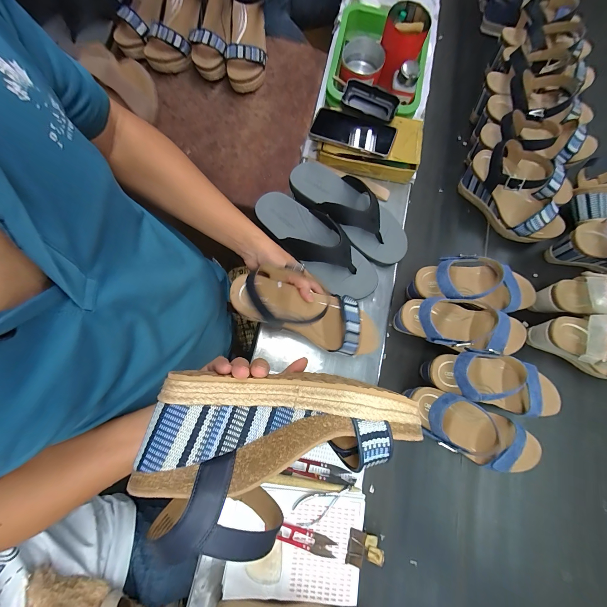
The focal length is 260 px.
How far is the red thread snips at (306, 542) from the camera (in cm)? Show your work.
Opposite edges: (277, 534), (335, 556)
Real span ≈ 9.9 cm
Apparent span = √((335 - 277)² + (556 - 534)²) = 62 px
Distance from the camera = focal length × real span / apparent span = 260 × 9.9 / 62 = 41.5 cm
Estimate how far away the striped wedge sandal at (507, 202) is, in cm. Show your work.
Opposite edges: (478, 152), (561, 234)
Real span ≈ 23.6 cm
Apparent span = √((561 - 478)² + (234 - 152)²) = 117 px
Distance from the camera = focal length × real span / apparent span = 260 × 23.6 / 117 = 52.4 cm
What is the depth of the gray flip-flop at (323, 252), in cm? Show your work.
Opposite edges: (264, 194), (372, 293)
Real span ≈ 27.6 cm
Apparent span = √((372 - 264)² + (293 - 194)²) = 147 px
Distance from the camera = focal length × real span / apparent span = 260 × 27.6 / 147 = 48.8 cm
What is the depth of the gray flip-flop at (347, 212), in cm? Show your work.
Opposite edges: (295, 166), (404, 256)
Real span ≈ 27.1 cm
Apparent span = √((404 - 295)² + (256 - 166)²) = 141 px
Distance from the camera = focal length × real span / apparent span = 260 × 27.1 / 141 = 50.0 cm
